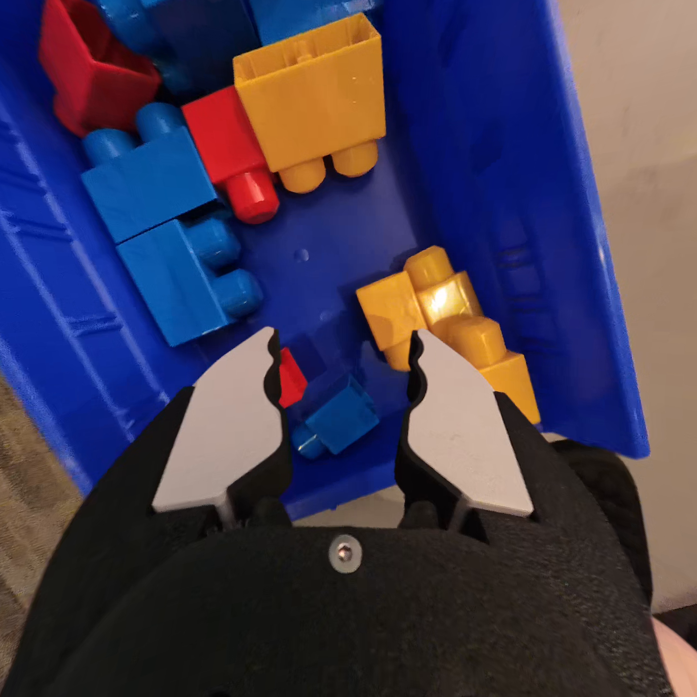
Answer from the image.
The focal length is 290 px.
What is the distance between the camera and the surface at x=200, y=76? 0.154 m.
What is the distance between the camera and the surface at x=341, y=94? 0.133 m.
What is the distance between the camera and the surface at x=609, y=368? 0.113 m.
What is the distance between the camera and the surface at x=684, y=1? 0.168 m.
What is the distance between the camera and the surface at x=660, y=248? 0.196 m.
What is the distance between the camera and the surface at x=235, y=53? 0.149 m.
